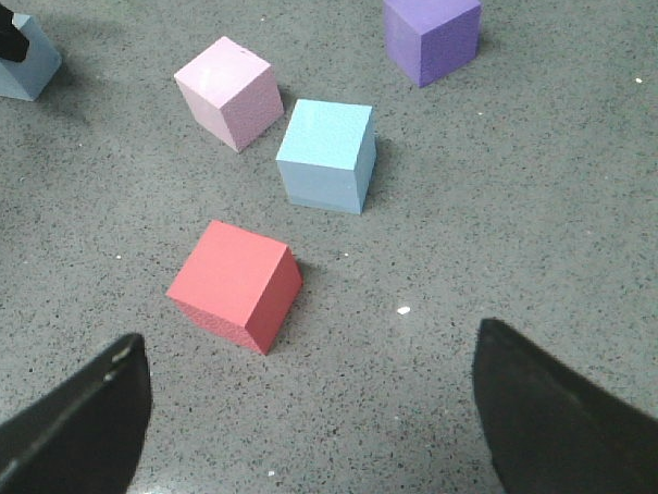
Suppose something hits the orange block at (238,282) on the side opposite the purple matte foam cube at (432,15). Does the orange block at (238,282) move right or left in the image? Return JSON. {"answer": "right"}
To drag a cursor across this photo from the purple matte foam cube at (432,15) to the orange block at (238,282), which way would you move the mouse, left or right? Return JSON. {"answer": "left"}
